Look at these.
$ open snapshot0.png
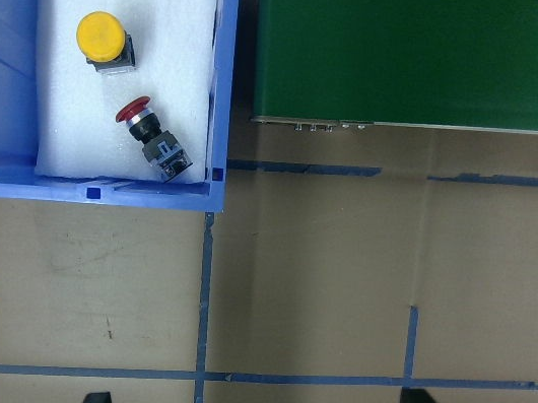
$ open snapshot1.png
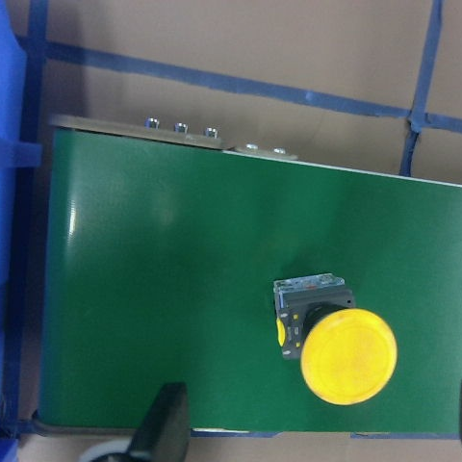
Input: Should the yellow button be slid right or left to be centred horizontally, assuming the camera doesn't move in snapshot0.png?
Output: Right
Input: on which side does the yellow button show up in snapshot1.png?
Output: Right
